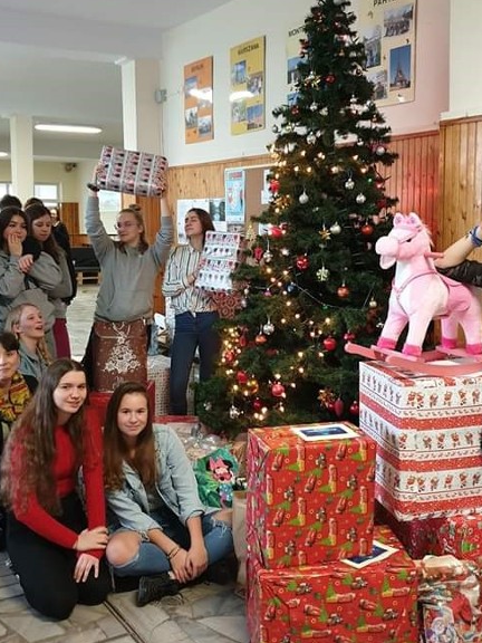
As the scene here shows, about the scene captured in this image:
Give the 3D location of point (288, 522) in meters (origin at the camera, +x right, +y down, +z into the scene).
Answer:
(0.15, 0.63, 2.26)

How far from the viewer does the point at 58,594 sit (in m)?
2.57

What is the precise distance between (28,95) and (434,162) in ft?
24.7

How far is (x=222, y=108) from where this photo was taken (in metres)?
6.11

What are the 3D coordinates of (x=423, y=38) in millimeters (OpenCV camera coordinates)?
(1074, -1665, 4108)

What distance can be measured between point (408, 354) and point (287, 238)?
1.07 meters

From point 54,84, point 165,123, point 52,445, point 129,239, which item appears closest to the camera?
point 52,445

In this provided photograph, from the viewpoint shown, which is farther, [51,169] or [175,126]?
[51,169]

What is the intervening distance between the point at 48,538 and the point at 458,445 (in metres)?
1.52

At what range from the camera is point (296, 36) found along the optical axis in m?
5.15

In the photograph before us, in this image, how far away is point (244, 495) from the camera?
298 cm

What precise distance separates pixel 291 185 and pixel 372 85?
66cm

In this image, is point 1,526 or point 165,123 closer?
point 1,526

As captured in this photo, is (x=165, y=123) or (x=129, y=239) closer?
(x=129, y=239)

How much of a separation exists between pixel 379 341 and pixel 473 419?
0.54m

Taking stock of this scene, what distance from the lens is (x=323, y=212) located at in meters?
3.41

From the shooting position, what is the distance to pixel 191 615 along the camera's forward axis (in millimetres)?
2634

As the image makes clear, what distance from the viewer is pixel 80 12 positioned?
6.19 m

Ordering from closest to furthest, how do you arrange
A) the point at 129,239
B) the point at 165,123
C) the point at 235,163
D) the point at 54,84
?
the point at 129,239
the point at 235,163
the point at 165,123
the point at 54,84

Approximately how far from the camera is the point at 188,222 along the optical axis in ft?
14.7

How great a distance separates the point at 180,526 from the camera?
117 inches

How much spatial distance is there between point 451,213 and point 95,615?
2582mm

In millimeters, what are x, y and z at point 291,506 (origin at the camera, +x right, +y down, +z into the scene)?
(158, 572, 2252)
